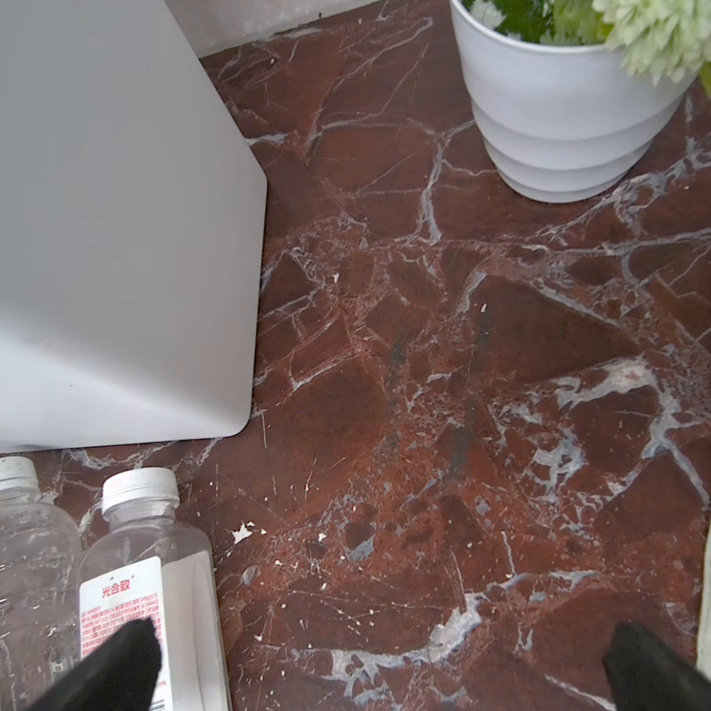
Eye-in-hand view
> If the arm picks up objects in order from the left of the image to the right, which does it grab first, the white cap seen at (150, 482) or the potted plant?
the white cap
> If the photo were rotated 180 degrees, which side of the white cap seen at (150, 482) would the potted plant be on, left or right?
left
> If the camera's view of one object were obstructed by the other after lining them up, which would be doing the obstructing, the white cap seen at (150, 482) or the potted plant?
the potted plant
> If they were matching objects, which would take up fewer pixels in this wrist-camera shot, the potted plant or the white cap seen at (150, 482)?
the white cap
